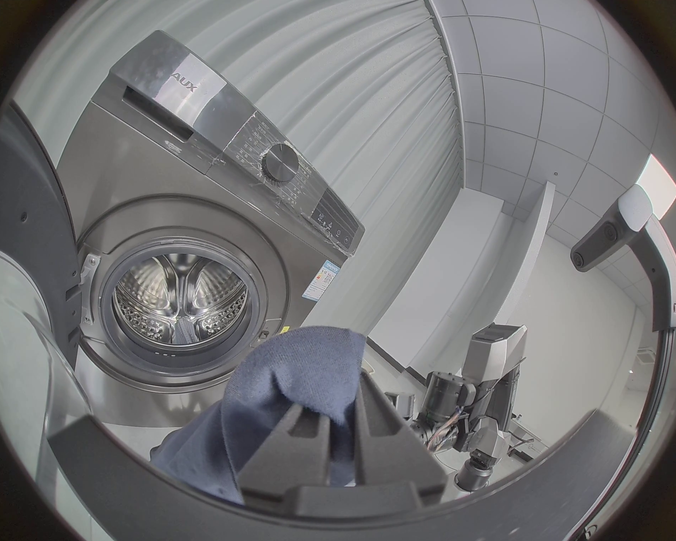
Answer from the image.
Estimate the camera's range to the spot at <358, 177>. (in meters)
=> 1.057 m
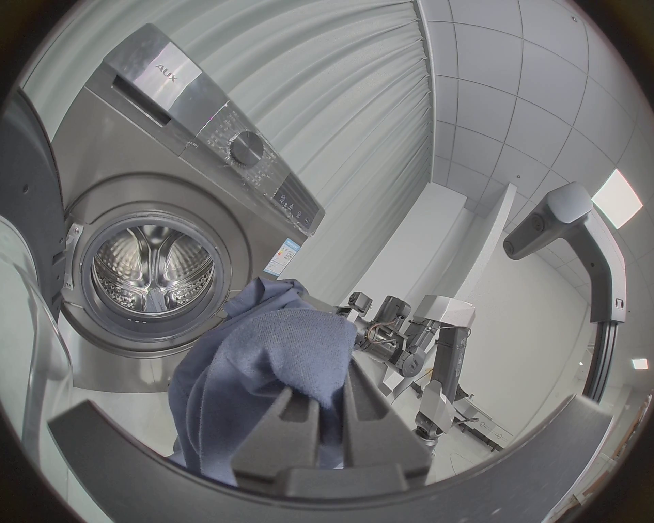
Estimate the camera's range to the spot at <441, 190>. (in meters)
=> 2.638 m
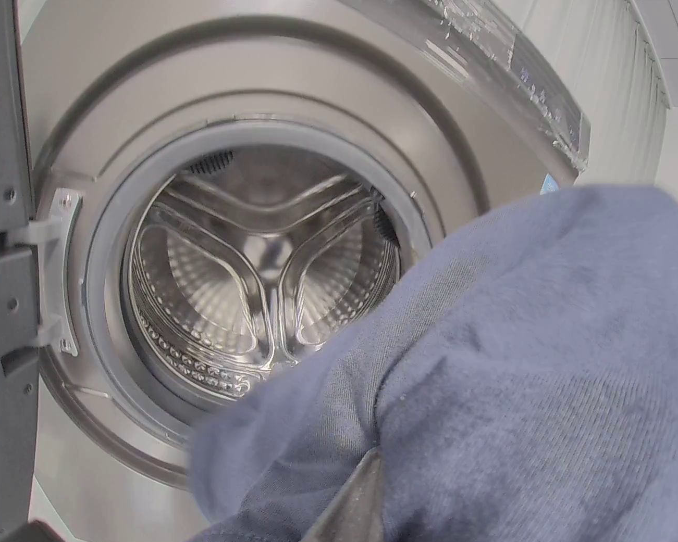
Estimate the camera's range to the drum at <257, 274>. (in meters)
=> 0.498 m
